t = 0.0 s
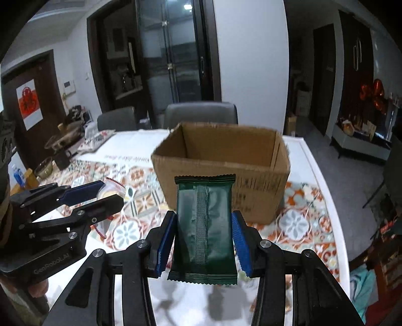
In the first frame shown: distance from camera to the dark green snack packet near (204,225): 10.7 centimetres
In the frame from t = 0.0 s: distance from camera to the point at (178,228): 10.6 centimetres
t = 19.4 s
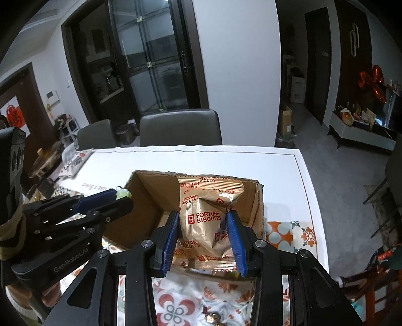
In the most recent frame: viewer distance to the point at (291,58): 229.8 centimetres
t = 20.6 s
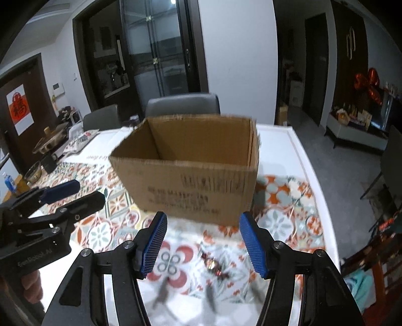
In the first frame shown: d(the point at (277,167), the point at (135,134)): 70.0 centimetres
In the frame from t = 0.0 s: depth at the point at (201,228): 10.6 centimetres
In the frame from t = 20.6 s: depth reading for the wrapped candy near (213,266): 20.8 centimetres
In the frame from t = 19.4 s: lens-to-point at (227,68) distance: 94.9 centimetres
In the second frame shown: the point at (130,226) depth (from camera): 26.3 centimetres
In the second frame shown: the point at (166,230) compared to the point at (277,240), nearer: the point at (166,230)
